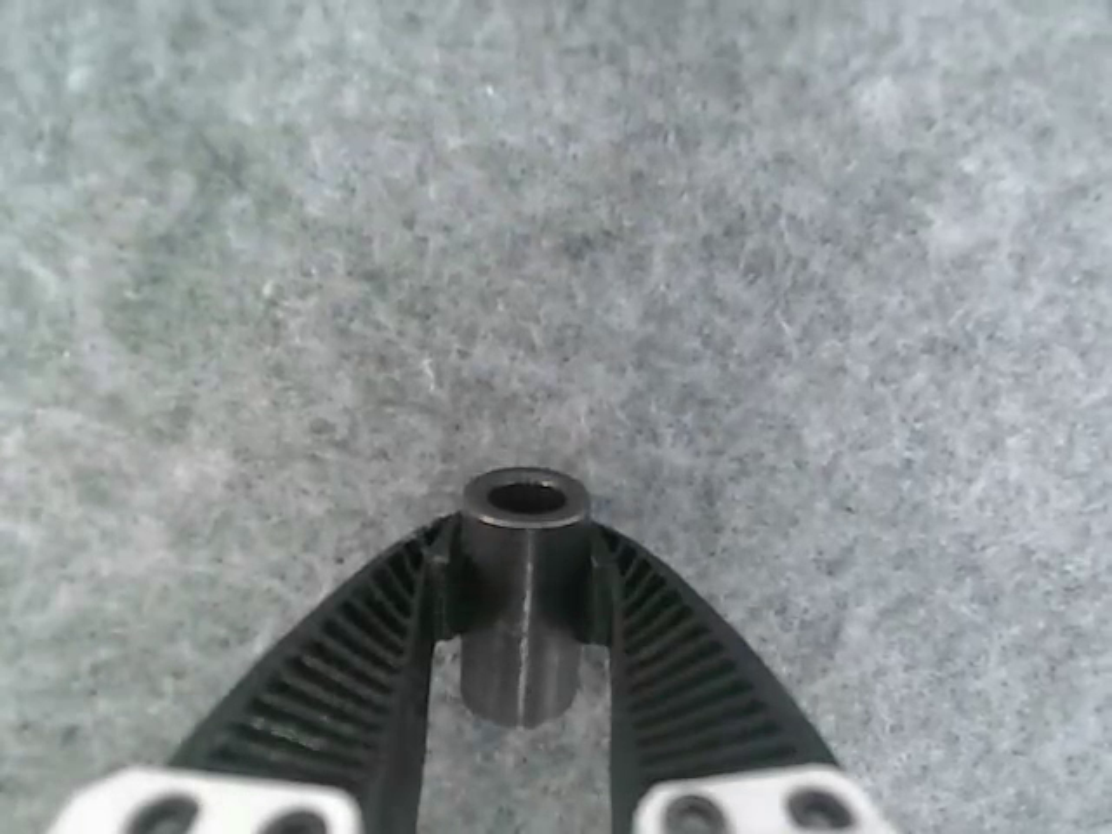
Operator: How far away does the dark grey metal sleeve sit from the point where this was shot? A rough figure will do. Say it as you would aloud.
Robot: Eleven centimetres
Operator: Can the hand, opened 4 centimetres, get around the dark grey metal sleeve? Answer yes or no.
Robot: Yes
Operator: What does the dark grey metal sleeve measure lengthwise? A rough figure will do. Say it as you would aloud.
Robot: Four centimetres
